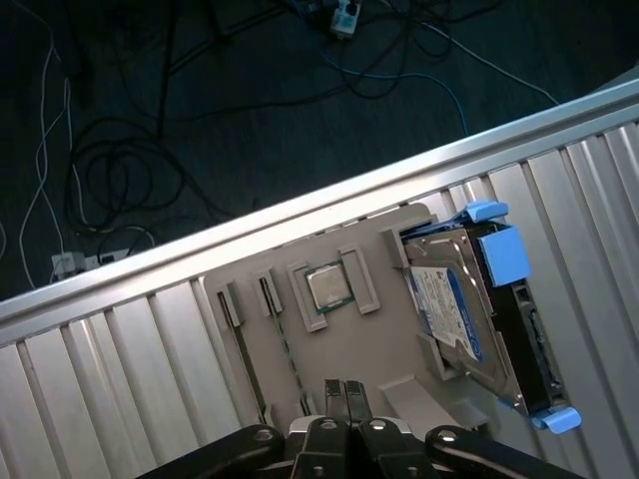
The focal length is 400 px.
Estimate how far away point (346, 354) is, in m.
0.34
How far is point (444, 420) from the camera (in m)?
0.24
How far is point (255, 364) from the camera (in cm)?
34.1
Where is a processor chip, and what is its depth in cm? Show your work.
Pixel: (326, 279)
Edge pixels: (322, 266), (335, 306)
Size in the image = sqrt((335 - 322)^2 + (306 - 266)^2) = 42 px
Actual size ≈ 3.6 cm
Distance from the camera = focal length * actual size / size in the image = 400 * 3.6 / 42 = 34.3 cm
